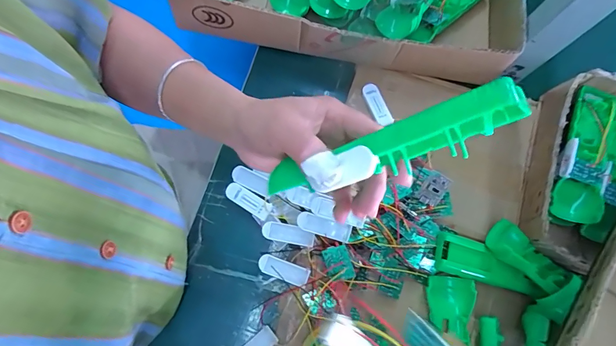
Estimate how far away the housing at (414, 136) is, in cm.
22.7
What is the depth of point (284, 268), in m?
0.397
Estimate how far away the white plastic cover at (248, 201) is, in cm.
41.8
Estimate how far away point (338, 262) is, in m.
0.381
